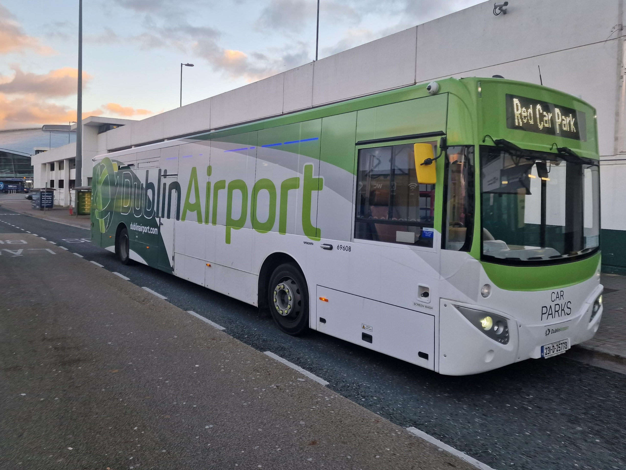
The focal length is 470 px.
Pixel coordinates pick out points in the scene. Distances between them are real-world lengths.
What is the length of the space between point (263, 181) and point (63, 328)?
11.2 feet

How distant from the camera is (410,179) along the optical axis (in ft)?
15.0

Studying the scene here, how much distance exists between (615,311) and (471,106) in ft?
17.0

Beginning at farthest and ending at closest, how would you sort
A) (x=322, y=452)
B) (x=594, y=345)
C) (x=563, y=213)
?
1. (x=594, y=345)
2. (x=563, y=213)
3. (x=322, y=452)

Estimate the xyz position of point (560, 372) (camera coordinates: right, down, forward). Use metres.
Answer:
(2.79, 1.54, 5.33)

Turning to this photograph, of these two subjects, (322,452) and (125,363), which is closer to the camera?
(322,452)

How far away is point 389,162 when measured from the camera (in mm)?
4848

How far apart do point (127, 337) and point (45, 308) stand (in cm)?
239

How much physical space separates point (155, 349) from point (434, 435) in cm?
347

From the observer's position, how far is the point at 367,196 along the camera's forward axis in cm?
508

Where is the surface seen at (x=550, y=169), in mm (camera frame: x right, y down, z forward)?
(2376, -653, 4742)

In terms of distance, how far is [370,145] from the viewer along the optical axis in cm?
507

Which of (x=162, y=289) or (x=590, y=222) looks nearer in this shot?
(x=590, y=222)

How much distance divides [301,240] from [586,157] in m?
3.35

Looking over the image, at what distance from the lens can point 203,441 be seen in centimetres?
354

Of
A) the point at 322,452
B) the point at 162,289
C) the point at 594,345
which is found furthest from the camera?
the point at 162,289

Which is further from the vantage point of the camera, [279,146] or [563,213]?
[279,146]

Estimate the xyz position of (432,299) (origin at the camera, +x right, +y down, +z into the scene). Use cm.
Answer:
(110, 60, 438)

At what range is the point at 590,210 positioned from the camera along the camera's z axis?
16.9 ft

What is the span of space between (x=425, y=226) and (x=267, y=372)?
2248 mm

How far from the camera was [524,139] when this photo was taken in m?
4.43

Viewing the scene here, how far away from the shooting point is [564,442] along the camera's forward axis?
3.72 metres

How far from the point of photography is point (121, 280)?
10.1m
